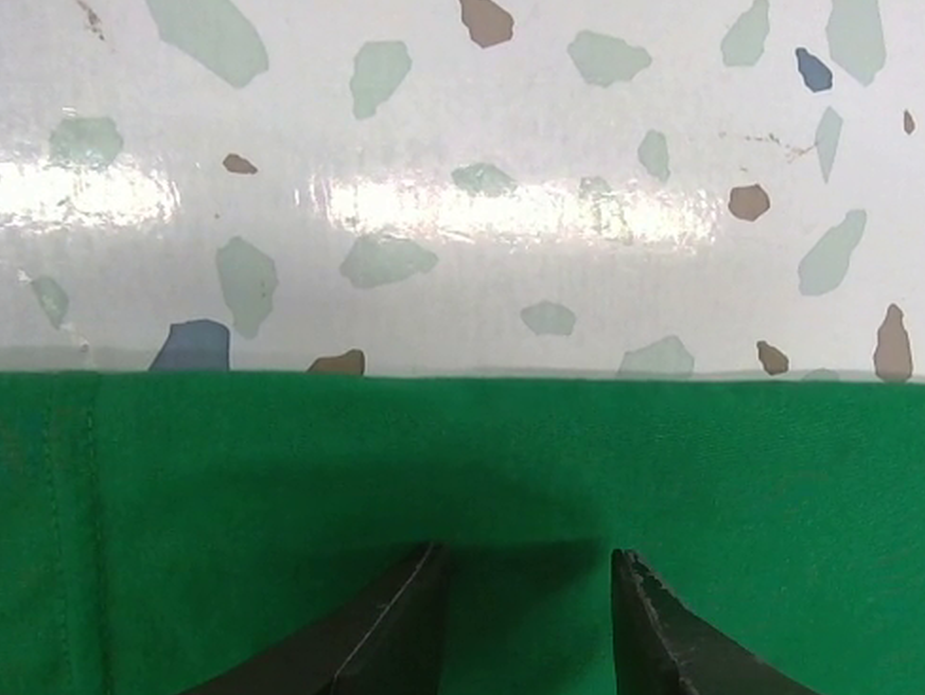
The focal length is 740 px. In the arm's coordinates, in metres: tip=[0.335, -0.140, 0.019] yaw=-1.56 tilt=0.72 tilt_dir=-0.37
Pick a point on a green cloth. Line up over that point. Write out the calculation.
Green cloth: at (916, 548)
Where the gripper would land: (520, 555)
Gap right in the picture ~ 0.104 m
Gap up in the picture ~ -0.009 m
Picture right, in the arm's axes = (cos(yaw), sin(yaw)) = (cos(-1.56), sin(-1.56)) = (0.011, -1.000)
Picture up, in the arm's axes = (-sin(yaw), cos(yaw)) = (1.000, 0.011)
Move = gap right * picture right + gap up * picture up = 0.104 * (0.011, -1.000) + (-0.009) * (1.000, 0.011) = (-0.008, -0.104) m
New position = tip + move = (0.335, -0.140) + (-0.008, -0.104) = (0.327, -0.244) m
Distance to move = sqrt((-0.008)**2 + (-0.104)**2) = 0.104 m
Lined up before moving (within 0.02 m)? 0.104 >= 0.02, so no
